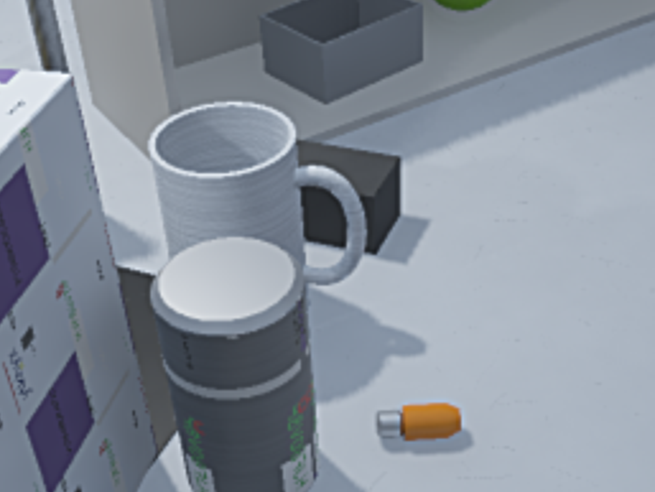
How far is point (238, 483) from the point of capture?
48.2 cm

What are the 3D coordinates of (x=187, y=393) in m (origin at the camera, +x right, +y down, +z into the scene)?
(-0.061, 0.064, 0.458)

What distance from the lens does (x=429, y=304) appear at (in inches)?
24.52

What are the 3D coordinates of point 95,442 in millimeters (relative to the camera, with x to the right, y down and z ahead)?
(-101, 86, 463)

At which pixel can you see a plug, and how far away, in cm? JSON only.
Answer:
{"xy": [419, 421], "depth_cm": 52.4}

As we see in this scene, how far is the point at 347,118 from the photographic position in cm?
79.1

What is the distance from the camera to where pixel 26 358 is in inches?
15.66

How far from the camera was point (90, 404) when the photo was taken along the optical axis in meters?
0.454

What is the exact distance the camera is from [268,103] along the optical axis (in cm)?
81.6

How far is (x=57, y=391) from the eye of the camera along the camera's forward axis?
424 millimetres

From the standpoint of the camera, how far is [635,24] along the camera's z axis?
90.9 centimetres
